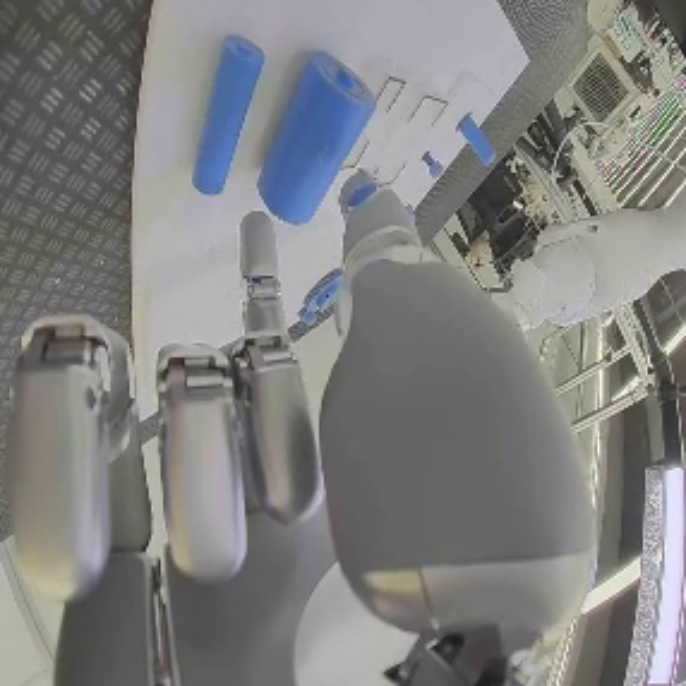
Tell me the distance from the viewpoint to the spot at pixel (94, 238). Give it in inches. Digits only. 4
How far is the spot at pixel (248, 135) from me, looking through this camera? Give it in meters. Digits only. 0.12
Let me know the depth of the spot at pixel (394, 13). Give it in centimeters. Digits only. 12
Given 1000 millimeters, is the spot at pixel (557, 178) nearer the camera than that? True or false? true
